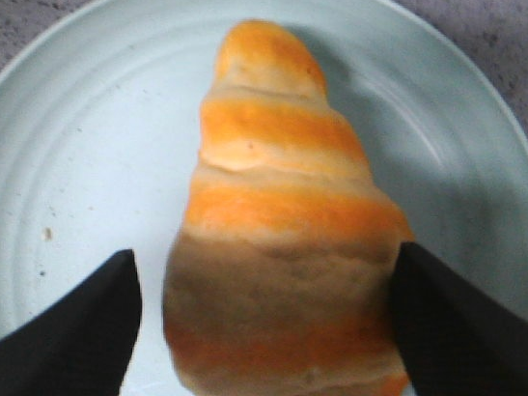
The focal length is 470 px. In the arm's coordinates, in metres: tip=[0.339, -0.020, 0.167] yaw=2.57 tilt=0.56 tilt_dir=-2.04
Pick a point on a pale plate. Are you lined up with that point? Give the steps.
Pale plate: at (78, 145)
Going straight down, the gripper lands at: (274, 282)
Offset right in the picture ≈ -0.078 m
Offset up in the picture ≈ 0.050 m
Picture right, in the arm's axes = (cos(yaw), sin(yaw)) = (cos(2.57), sin(2.57)) = (-0.841, 0.541)
Picture up, in the arm's axes = (-sin(yaw), cos(yaw)) = (-0.541, -0.841)
Move = offset right × picture right + offset up × picture up = -0.078 × (-0.841, 0.541) + 0.050 × (-0.541, -0.841) = (0.039, -0.084) m
New position = tip + move = (0.339, -0.020) + (0.039, -0.084) = (0.378, -0.104) m
Length of the move = √(0.039² + (-0.084)²) = 0.093 m
Lined up (within 0.02 m)? 0.093 ≥ 0.02, so no
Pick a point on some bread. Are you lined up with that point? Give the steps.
Bread: at (284, 251)
Going straight down, the gripper lands at: (274, 282)
Offset right in the picture ≈ 0.002 m
Offset up in the picture ≈ 0.007 m
Picture right, in the arm's axes = (cos(yaw), sin(yaw)) = (cos(2.57), sin(2.57)) = (-0.841, 0.541)
Picture up, in the arm's axes = (-sin(yaw), cos(yaw)) = (-0.541, -0.841)
Move = offset right × picture right + offset up × picture up = 0.002 × (-0.841, 0.541) + 0.007 × (-0.541, -0.841) = (-0.005, -0.005) m
New position = tip + move = (0.339, -0.020) + (-0.005, -0.005) = (0.334, -0.025) m
Length of the move = √((-0.005)² + (-0.005)²) = 0.007 m
Lined up (within 0.02 m)? 0.007 < 0.02, so yes
